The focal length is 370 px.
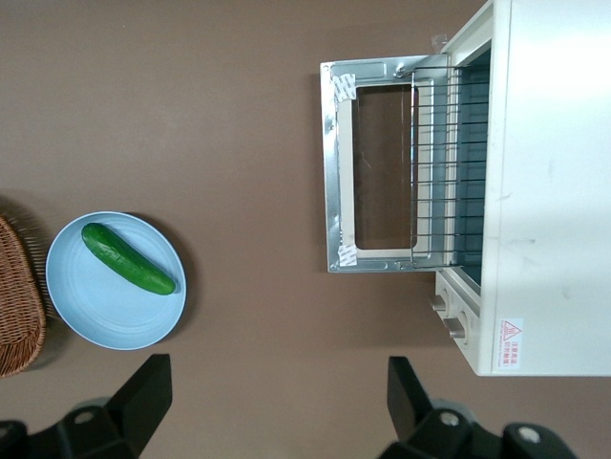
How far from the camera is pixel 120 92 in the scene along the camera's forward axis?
0.54 m

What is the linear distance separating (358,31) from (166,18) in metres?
0.27

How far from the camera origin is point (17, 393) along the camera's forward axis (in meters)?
0.65

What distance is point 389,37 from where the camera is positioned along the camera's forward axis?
51.2 cm

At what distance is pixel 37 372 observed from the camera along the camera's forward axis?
63.9 cm

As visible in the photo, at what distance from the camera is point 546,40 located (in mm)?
306

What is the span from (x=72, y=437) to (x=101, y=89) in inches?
22.95

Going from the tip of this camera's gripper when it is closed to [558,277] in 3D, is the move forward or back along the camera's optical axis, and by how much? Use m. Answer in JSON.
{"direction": "forward", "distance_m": 0.191}

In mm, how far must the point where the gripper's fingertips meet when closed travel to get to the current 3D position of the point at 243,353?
493

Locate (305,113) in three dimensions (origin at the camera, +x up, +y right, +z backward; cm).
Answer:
(17.0, -0.7, -53.7)

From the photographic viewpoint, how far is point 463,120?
1.580 feet

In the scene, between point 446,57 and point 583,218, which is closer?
point 583,218

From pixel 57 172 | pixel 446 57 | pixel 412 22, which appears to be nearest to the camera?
pixel 446 57

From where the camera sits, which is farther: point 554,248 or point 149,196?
point 149,196

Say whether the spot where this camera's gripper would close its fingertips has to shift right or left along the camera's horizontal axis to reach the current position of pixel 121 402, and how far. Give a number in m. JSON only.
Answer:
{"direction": "left", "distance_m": 0.044}

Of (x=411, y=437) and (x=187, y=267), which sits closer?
(x=411, y=437)

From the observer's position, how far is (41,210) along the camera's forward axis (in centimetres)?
58.2

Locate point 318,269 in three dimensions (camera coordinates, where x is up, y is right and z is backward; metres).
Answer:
(-0.061, 0.013, -0.580)

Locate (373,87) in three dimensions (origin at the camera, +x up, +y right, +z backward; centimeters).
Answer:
(19.2, 8.6, -49.5)

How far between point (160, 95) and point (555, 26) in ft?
1.60

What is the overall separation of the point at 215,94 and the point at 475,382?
0.61 metres

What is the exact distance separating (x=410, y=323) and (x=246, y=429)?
0.34 metres

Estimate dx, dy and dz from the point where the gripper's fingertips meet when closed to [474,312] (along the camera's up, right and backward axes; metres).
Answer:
(-0.032, 0.180, -0.225)

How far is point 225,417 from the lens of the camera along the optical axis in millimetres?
638

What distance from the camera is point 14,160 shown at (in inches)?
22.43

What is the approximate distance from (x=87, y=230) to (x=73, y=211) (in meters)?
0.06

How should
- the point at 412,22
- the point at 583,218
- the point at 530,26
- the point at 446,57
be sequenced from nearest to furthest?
1. the point at 530,26
2. the point at 583,218
3. the point at 446,57
4. the point at 412,22
